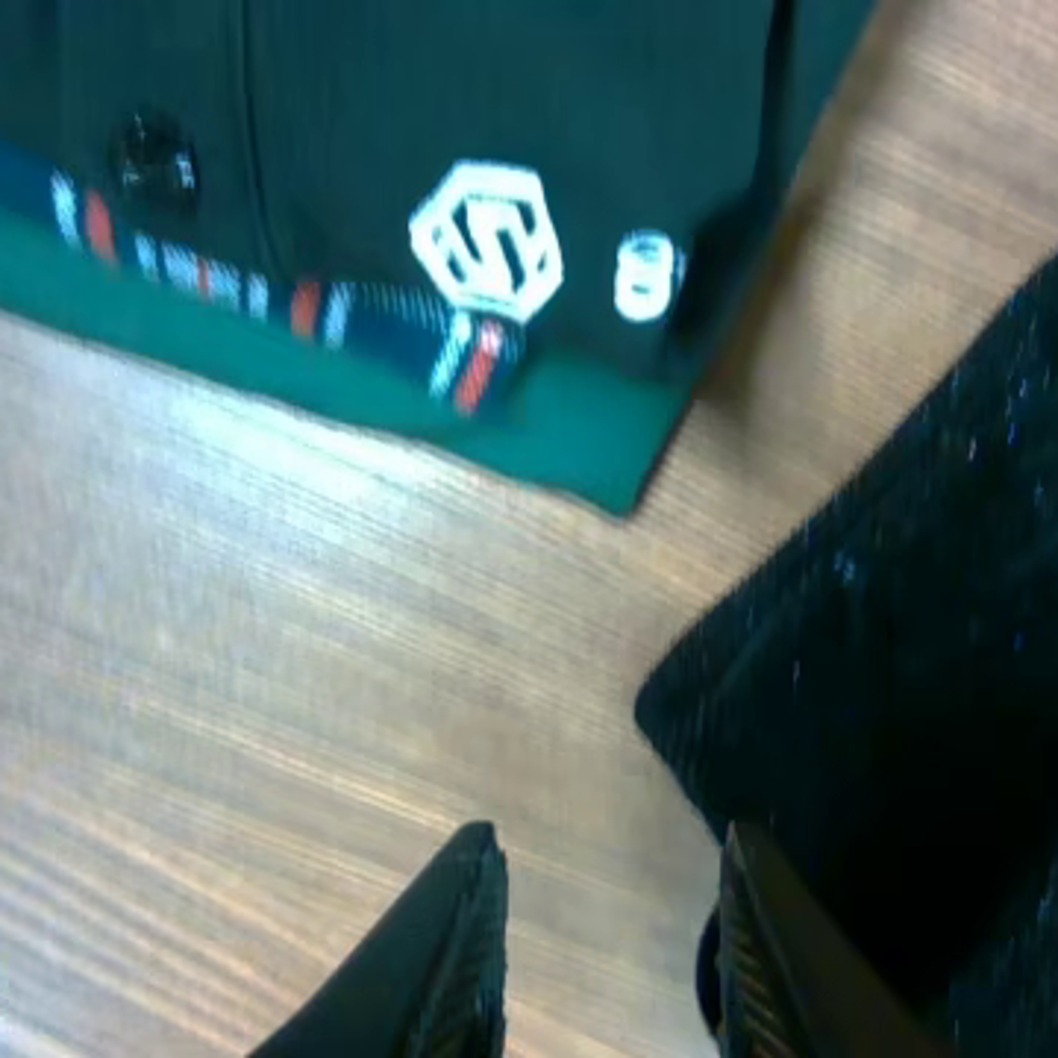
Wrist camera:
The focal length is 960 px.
Input: How broad is the white hexagon logo? (in centimetres) Answer in JSON.
Output: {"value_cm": 2.2}
Input: Work out how far the white hexagon logo is from the camera's viewpoint. (in centimetres) Answer in JSON.
Output: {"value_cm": 13.8}
